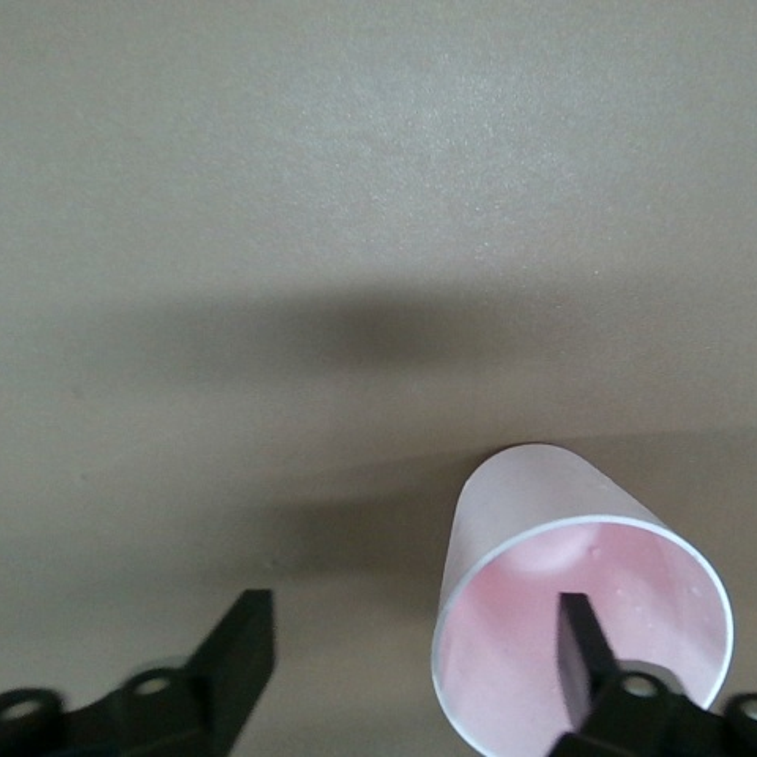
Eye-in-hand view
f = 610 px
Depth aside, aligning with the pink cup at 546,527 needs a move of 3 cm right and 3 cm up.
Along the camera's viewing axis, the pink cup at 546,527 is 14 cm out.
